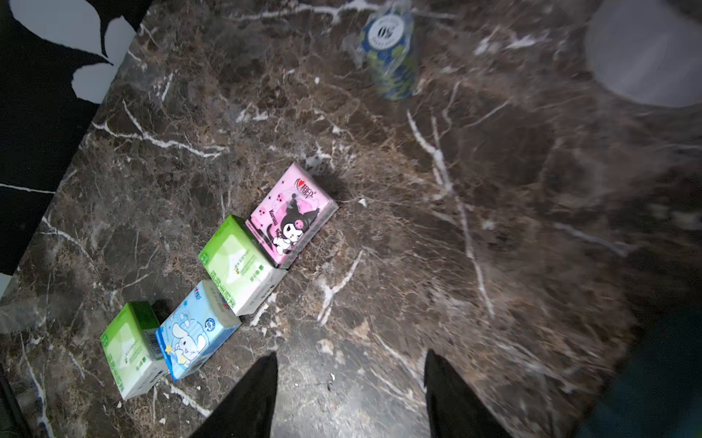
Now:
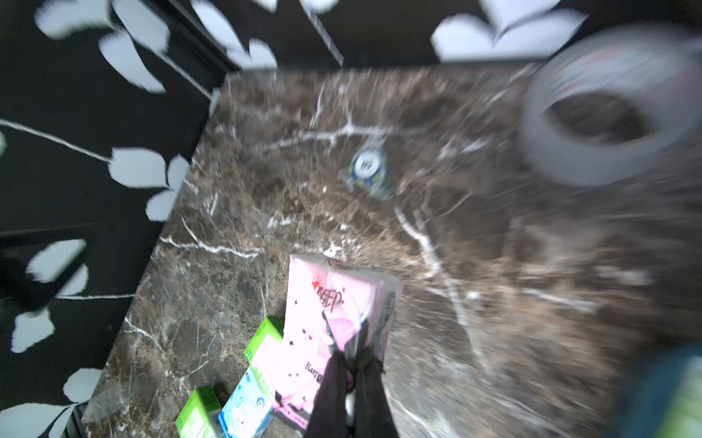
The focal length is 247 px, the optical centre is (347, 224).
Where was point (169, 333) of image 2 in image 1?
[100, 239]
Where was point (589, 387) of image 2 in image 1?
[607, 336]
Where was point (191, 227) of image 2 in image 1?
[134, 113]
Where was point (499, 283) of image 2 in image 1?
[524, 213]
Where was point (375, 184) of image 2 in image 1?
[393, 62]
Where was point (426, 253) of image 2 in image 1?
[439, 171]
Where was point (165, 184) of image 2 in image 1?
[100, 53]
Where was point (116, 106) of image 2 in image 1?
out of view
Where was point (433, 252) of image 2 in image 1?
[448, 170]
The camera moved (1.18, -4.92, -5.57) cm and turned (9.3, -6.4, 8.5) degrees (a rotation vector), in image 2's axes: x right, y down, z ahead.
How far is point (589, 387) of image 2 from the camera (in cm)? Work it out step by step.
In image 1: (607, 336)
Lens distortion: small, but non-square pixels can throw off triangulation
Depth by eye ≈ 18.2 cm
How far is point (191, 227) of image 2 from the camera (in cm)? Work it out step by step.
In image 1: (134, 113)
Lens distortion: small, but non-square pixels can throw off triangulation
Depth by eye ≈ 45.6 cm
